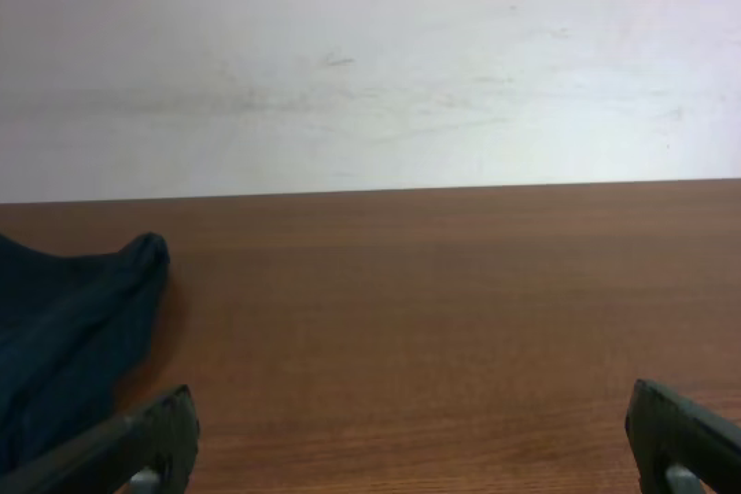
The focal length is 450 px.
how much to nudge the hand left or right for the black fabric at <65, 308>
left 10.2 in

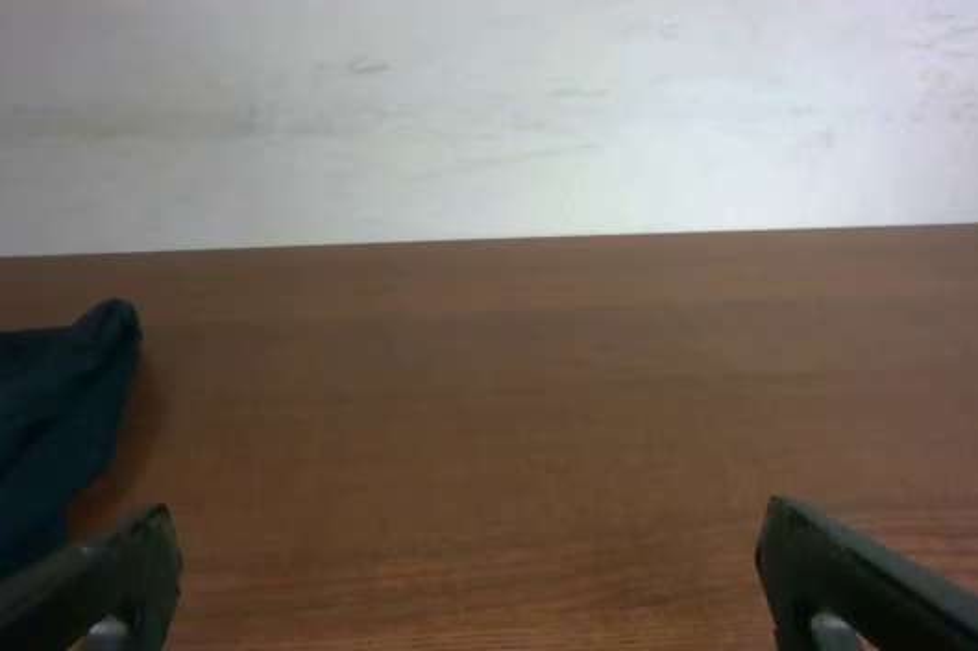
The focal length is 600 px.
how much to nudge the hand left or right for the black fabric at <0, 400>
left 10.2 in

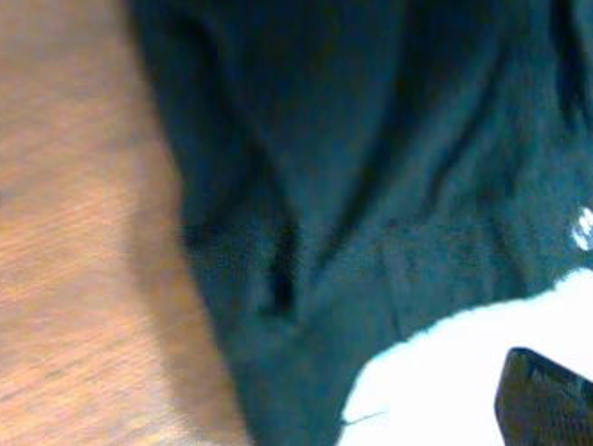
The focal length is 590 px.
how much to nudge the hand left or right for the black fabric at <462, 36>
right 4.2 in

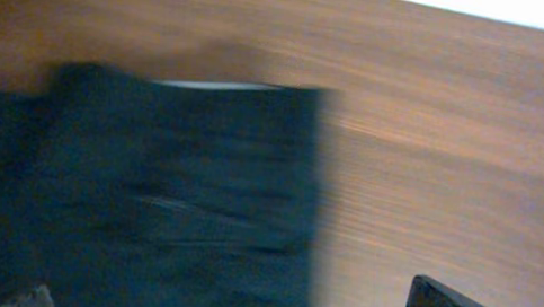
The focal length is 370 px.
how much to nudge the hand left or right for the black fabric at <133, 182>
left 3.2 in

